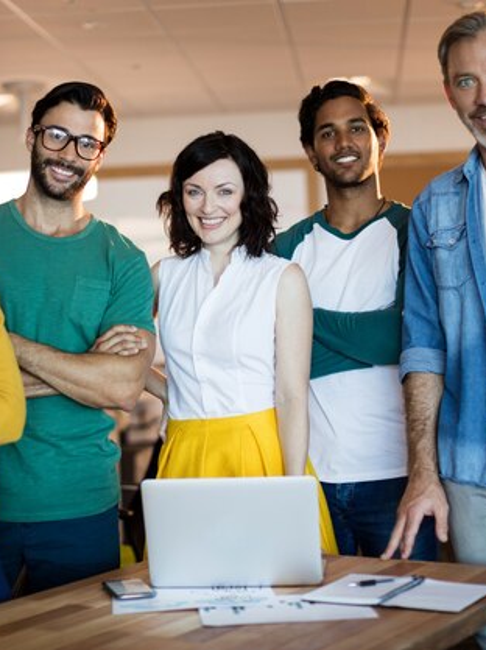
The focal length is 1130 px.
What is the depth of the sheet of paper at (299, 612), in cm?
195.2
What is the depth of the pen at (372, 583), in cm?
212.1
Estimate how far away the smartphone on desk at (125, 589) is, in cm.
212.1
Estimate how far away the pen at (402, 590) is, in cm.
206.2
